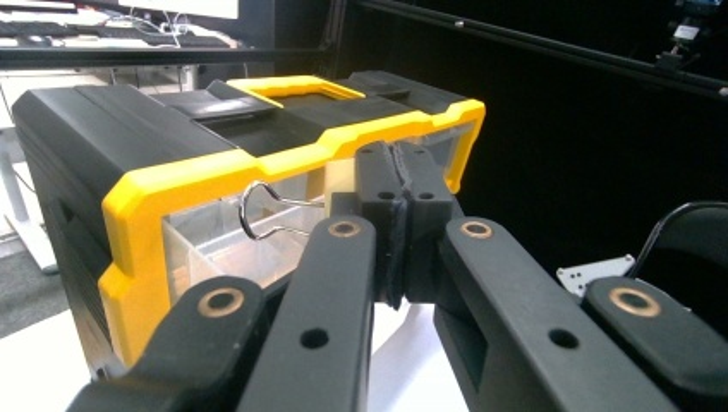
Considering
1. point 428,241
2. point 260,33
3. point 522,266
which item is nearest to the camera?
point 522,266

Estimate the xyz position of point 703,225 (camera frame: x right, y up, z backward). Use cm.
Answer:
(85.3, -4.9, -93.1)

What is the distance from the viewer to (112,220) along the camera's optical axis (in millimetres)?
157

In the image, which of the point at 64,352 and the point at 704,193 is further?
the point at 704,193

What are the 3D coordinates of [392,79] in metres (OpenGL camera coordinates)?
(0.035, 0.156, -0.459)

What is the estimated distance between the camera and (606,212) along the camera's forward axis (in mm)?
1185

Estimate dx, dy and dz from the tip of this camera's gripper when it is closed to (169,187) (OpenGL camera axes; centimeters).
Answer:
(-9.0, 0.3, -5.6)

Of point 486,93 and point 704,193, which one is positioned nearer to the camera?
point 704,193

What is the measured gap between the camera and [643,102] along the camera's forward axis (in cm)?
104.0

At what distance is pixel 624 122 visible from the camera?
1.084m

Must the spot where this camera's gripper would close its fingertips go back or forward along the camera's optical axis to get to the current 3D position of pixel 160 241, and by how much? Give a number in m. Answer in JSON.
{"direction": "forward", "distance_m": 0.062}

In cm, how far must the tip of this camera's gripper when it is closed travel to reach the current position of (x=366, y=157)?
1.5

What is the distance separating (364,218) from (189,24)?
74.20 inches

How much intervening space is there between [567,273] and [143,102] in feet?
1.524

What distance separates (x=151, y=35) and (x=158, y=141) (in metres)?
1.497

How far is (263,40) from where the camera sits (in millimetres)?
1550

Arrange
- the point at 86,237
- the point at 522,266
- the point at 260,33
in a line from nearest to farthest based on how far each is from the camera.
the point at 522,266
the point at 86,237
the point at 260,33

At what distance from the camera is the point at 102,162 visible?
170 mm

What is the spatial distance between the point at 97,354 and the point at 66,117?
18.9 centimetres

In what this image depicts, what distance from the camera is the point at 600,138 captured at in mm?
1134

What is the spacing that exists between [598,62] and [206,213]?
3.997 ft

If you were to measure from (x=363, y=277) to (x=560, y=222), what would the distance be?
1.390 meters

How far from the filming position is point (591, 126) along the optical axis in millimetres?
1137

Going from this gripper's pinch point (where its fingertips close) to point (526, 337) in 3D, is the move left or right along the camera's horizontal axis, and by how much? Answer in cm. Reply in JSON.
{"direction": "right", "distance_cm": 1.9}

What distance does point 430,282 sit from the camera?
9.6 centimetres

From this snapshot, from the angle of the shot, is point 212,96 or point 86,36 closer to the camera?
point 212,96

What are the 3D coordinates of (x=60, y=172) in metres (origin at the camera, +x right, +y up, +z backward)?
(-0.158, 0.018, -0.193)
